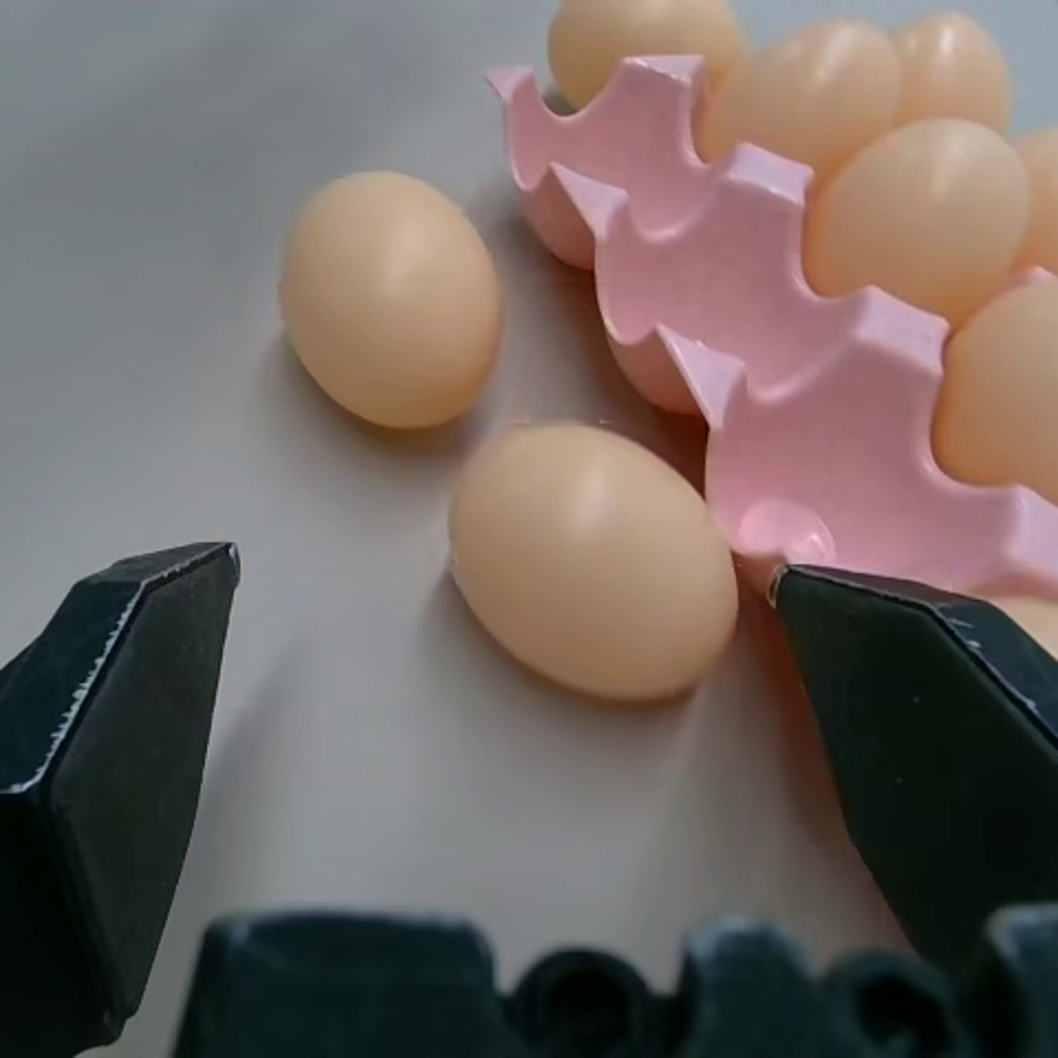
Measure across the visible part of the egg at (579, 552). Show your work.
Real size ≈ 4.8 cm
Edges: (462, 474), (722, 648)
Size in the image = sqrt((722 - 462)^2 + (648 - 474)^2) = 313 px
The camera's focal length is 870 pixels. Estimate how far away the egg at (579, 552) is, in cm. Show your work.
Distance from the camera = focal length * real size / size in the image = 870 * 4.8 / 313 = 13.3 cm
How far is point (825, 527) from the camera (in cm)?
15.4
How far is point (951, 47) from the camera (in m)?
0.201
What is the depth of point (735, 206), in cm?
17.5
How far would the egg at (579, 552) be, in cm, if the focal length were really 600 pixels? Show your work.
Distance from the camera = focal length * real size / size in the image = 600 * 4.8 / 313 = 9.2 cm
